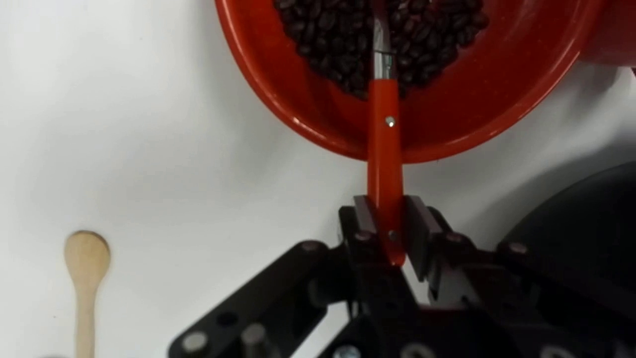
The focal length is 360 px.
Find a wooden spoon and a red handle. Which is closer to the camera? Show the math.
Wooden spoon: pixel (87, 252), depth ≈ 25.1 cm
Red handle: pixel (385, 184), depth ≈ 15.7 cm
Depths: 15.7 < 25.1
Closer: red handle
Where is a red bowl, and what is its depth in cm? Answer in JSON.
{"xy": [504, 73], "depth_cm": 17.4}
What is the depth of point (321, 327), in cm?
28.1
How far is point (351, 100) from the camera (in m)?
0.202
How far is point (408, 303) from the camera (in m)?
0.090
